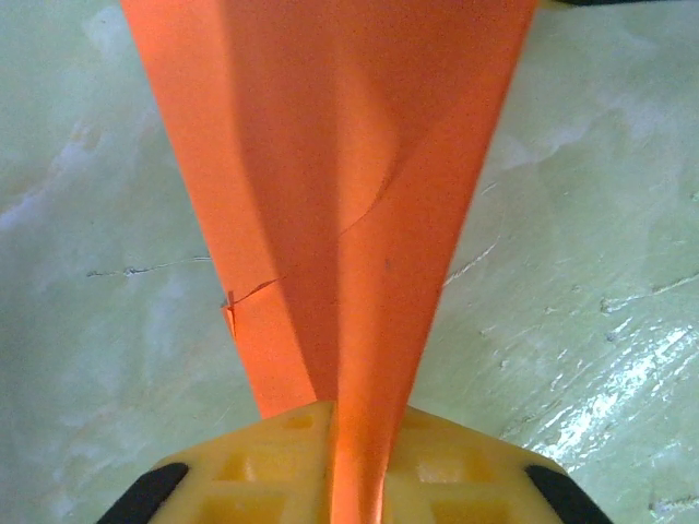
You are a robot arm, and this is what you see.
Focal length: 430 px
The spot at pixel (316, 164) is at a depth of 11 centimeters.
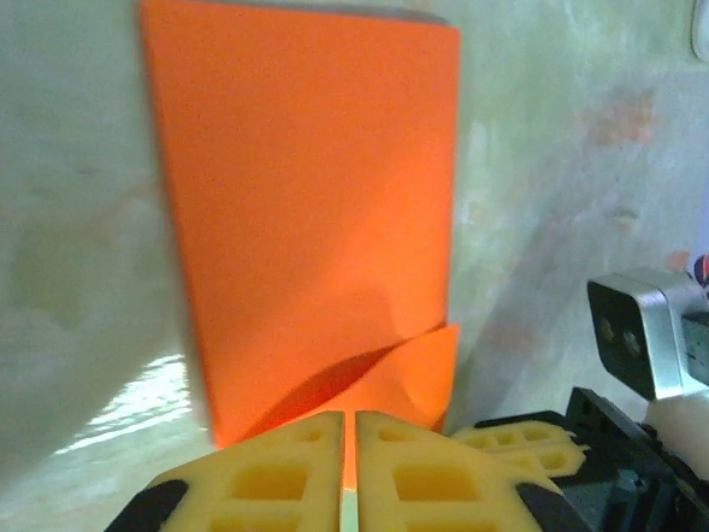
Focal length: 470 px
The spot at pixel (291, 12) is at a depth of 11 centimeters.
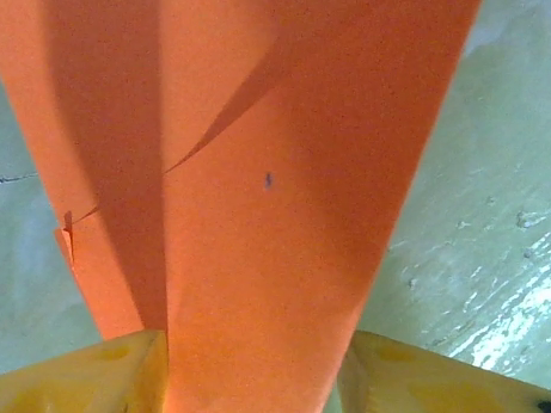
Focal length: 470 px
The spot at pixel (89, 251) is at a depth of 11 centimeters.
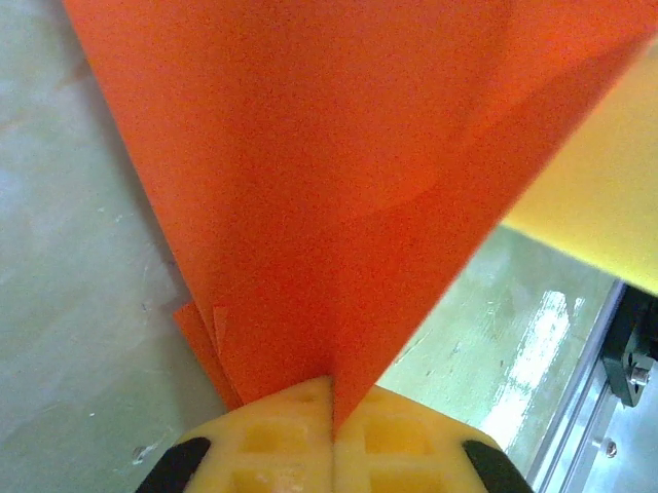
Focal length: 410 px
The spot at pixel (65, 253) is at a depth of 6 centimeters.
